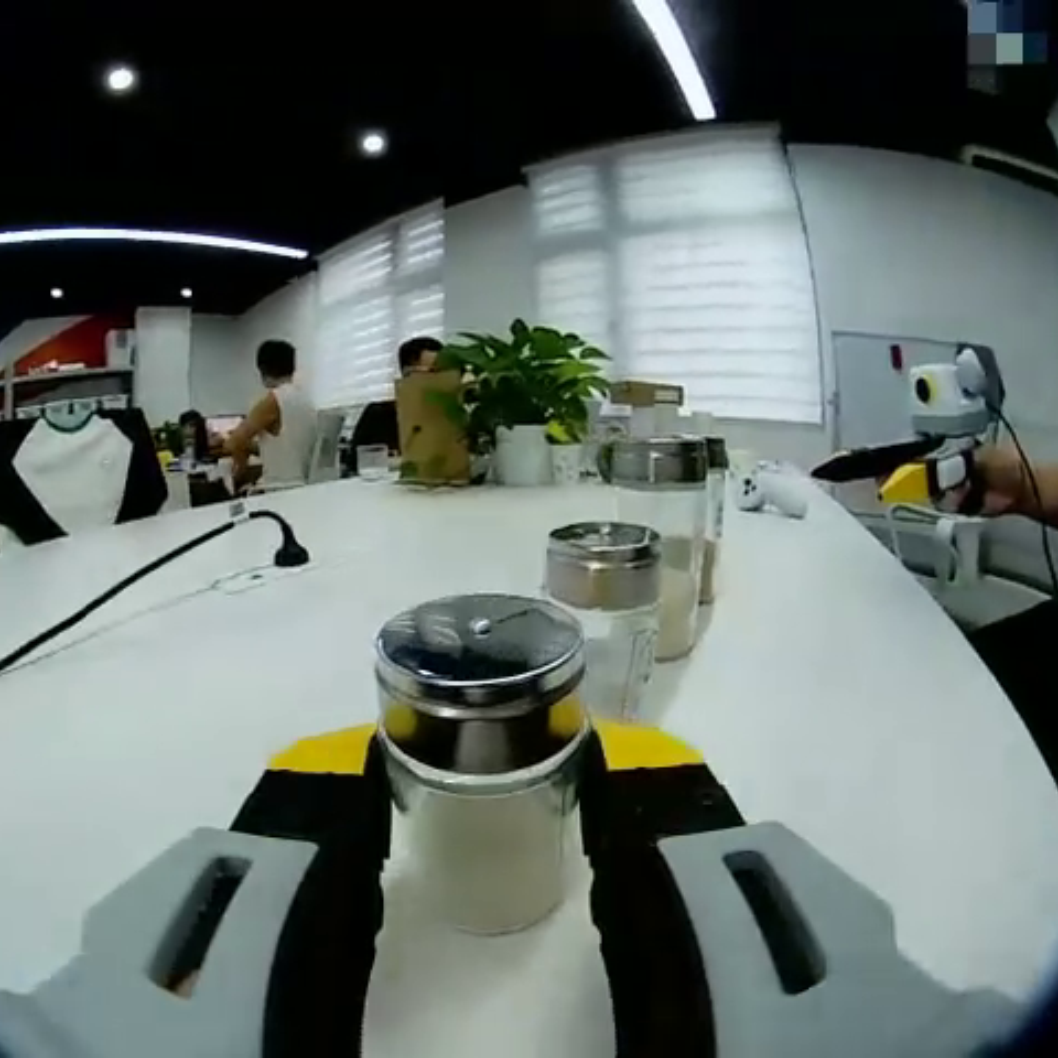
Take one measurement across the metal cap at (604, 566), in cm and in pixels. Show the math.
Real size ≈ 4.0 cm
Opposite edges: (547, 566), (657, 566)
Size in pixels = 657 − 547 = 110 px
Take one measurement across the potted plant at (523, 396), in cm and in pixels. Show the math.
Real size ≈ 34.7 cm
Opposite edges: (452, 343), (581, 440)
Size in pixels = √((581 − 452)² + (440 − 343)²) = 161 px
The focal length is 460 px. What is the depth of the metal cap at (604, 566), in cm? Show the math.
Distance from the camera = focal length × real size ÷ size in pixels = 460 × 4.0 ÷ 110 = 16.7 cm
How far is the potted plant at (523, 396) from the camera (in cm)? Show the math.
Distance from the camera = focal length × real size ÷ size in pixels = 460 × 34.7 ÷ 161 = 99.1 cm
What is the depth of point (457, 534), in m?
0.56
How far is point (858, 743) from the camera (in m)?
0.14
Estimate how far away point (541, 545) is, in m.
0.50
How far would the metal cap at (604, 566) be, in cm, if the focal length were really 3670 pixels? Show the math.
Distance from the camera = focal length × real size ÷ size in pixels = 3670 × 4.0 ÷ 110 = 133.5 cm
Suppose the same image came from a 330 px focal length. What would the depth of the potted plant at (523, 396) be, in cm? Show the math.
Distance from the camera = focal length × real size ÷ size in pixels = 330 × 34.7 ÷ 161 = 71.1 cm
